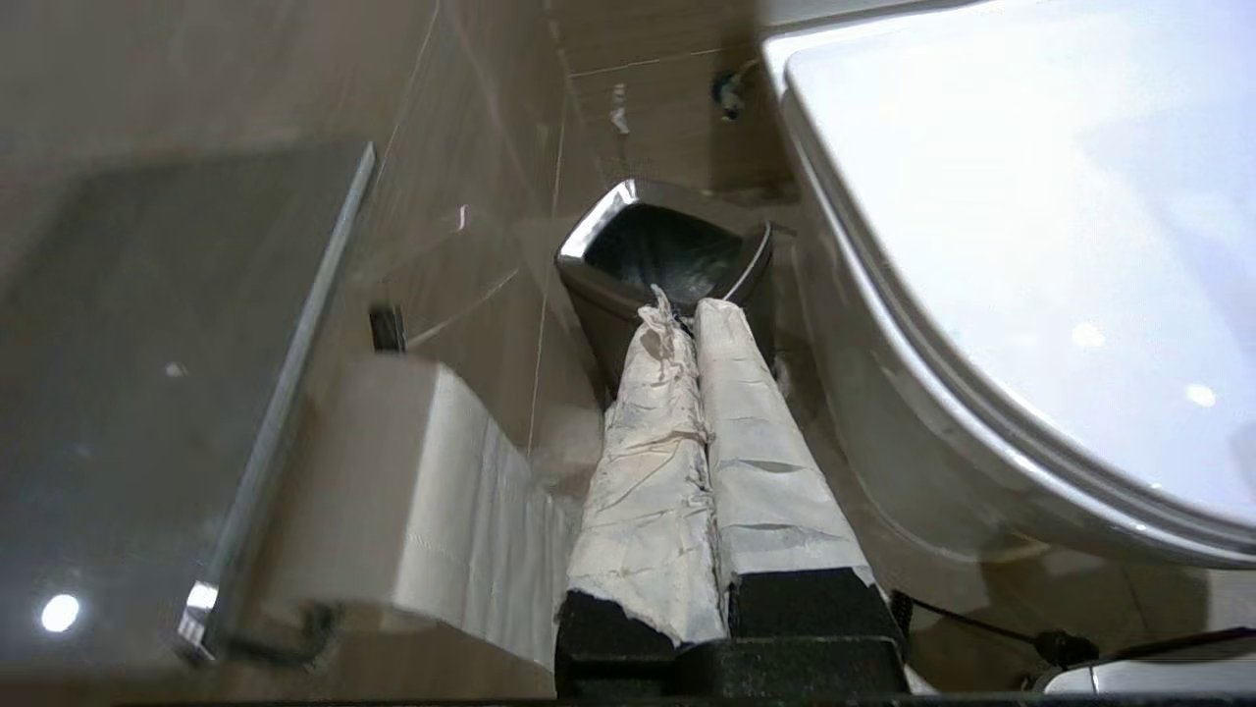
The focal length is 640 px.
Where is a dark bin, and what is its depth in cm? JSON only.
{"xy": [660, 237], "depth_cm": 80.9}
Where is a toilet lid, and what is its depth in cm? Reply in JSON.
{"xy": [1031, 145], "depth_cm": 48.0}
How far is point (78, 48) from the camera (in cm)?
21.9
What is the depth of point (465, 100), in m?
0.57
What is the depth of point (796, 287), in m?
1.04
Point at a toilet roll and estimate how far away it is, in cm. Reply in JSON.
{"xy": [425, 536], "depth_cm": 24.4}
